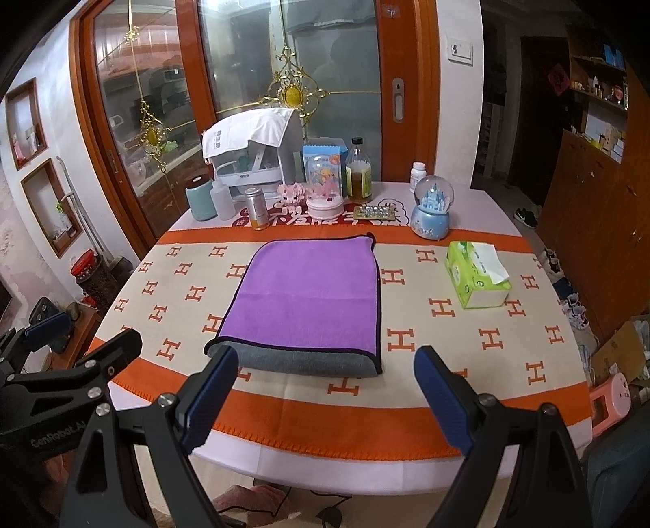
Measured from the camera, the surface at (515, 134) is 215.8 cm away.
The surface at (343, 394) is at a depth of 34.2 cm.
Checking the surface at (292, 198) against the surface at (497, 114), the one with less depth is the surface at (292, 198).
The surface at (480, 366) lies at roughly 34.0 cm from the camera.
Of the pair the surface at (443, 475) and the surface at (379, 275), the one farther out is the surface at (379, 275).
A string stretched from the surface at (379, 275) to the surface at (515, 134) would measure 351.6 cm.
